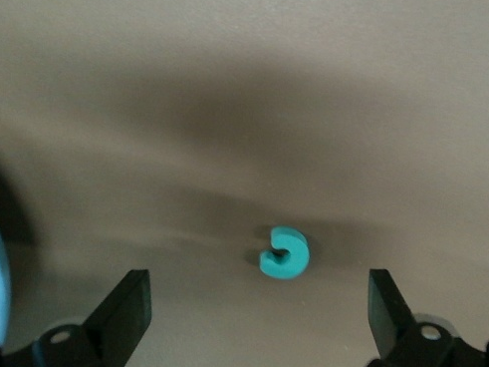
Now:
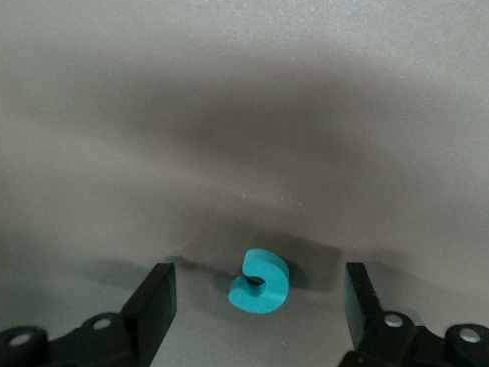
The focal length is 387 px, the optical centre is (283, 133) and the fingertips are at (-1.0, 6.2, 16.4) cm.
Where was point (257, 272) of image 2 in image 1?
[283, 245]
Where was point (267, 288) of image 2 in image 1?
[291, 257]
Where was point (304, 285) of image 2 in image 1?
[320, 253]
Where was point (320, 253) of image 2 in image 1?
[332, 227]
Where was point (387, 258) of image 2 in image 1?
[385, 229]
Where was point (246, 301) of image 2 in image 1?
[274, 269]
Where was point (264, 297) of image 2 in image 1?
[289, 265]
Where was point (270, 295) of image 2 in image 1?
[294, 263]
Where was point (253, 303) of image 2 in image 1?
[280, 270]
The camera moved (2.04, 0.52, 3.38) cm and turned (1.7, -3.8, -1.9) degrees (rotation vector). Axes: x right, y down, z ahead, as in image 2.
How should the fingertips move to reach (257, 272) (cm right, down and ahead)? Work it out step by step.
In image 1: (283, 245)
Lens distortion: small
Corrected for the turn = (283, 245) rotated by (-1.7, 3.8, 1.9) degrees = (305, 258)
Disparity in x = 305 - 257 = 48 px
Pixels from centre = 305 - 283 = 22 px
Depth = (focal length · move right - pixels from centre · move ahead) / disparity = (387 · 2.04 - 22 · 3.38) / 48 = (789.48 - 74.36) / 48 = 715.12 / 48 = 14.9 cm
Right of the camera = (x - centre x) · depth / focal length = (257 - 283) · 14.9 / 387 = -1.0 cm
Down from the camera = (y - centre y) · depth / focal length = (272 - 133) · 14.9 / 387 = 5.4 cm
Offset = (right, down, depth) - fingertips = (-1.0, 5.4, 14.9) - (-1.0, 6.2, 16.4) = (0.0, -0.8, -1.5) cm
Is that point where the fingertips would close? yes
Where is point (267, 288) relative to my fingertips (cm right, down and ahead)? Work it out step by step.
In image 1: (291, 257)
Lens distortion: small
Corrected for the turn = (291, 257) rotated by (-1.7, 3.8, 1.9) degrees = (313, 271)
Disparity in x = 313 - 267 = 46 px
Pixels from centre = 313 - 283 = 30 px
Depth = (focal length · move right - pixels from centre · move ahead) / disparity = (387 · 2.04 - 30 · 3.38) / 46 = (789.48 - 101.4) / 46 = 688.08 / 46 = 15.0 cm
Right of the camera = (x - centre x) · depth / focal length = (267 - 283) · 15.0 / 387 = -0.6 cm
Down from the camera = (y - centre y) · depth / focal length = (288 - 133) · 15.0 / 387 = 6.0 cm
Offset = (right, down, depth) - fingertips = (-0.6, 6.0, 15.0) - (-1.0, 6.2, 16.4) = (0.4, -0.2, -1.4) cm
Is that point where the fingertips would close? yes
